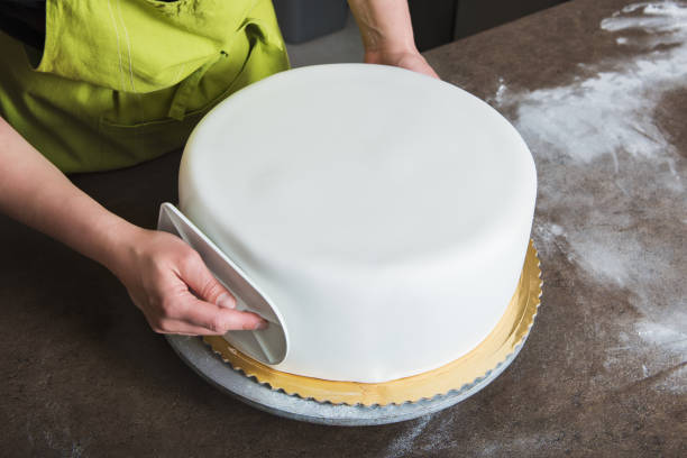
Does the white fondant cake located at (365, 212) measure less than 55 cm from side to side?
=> Yes
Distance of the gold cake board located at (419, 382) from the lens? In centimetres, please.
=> 77.6
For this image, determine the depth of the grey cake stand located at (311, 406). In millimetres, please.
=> 762
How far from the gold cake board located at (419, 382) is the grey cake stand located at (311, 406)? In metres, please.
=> 0.089
